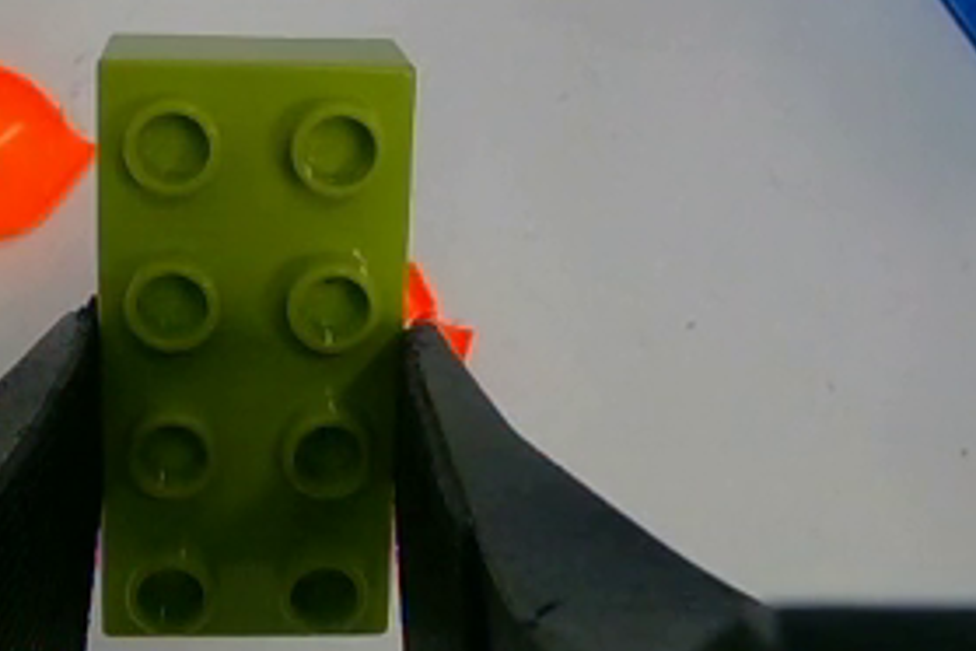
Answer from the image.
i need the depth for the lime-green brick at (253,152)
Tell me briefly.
The depth is 0.134 m.
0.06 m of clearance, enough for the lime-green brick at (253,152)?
yep
